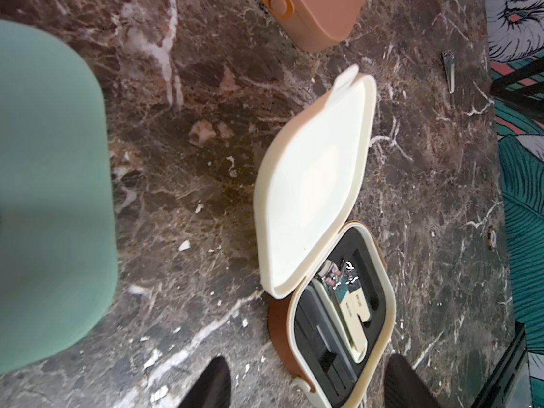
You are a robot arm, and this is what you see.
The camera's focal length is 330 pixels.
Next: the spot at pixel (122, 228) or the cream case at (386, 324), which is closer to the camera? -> spot at pixel (122, 228)
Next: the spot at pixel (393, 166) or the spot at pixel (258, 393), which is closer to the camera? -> spot at pixel (258, 393)
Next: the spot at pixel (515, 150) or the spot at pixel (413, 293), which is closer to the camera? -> spot at pixel (413, 293)
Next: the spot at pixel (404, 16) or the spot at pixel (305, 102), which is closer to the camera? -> spot at pixel (305, 102)
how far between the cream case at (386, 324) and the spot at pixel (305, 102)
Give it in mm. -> 187
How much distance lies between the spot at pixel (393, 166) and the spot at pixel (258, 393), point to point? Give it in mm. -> 228
